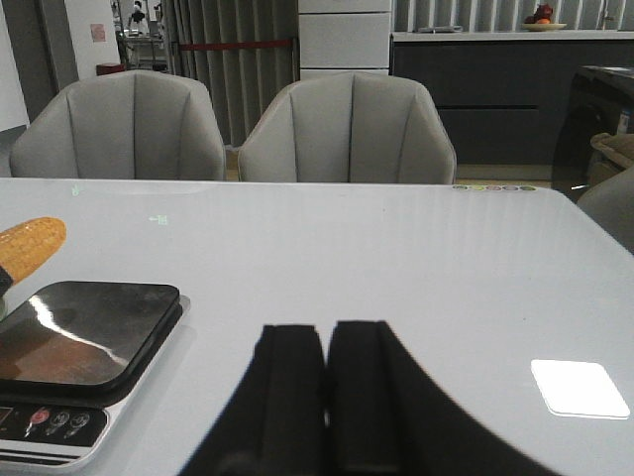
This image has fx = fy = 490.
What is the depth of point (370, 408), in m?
0.09
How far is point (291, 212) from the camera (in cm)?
74.8
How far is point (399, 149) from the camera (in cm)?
108.9
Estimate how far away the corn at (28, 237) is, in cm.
36.2
